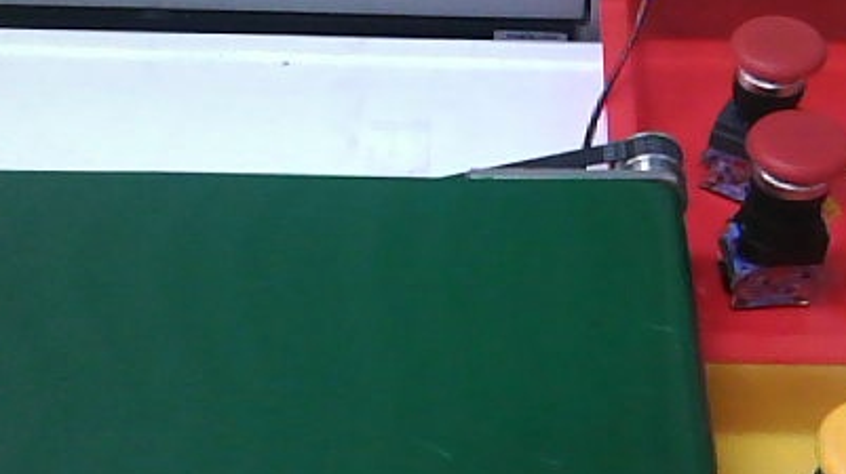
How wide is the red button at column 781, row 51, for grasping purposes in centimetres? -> ~4 cm
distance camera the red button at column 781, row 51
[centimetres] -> ~41 cm
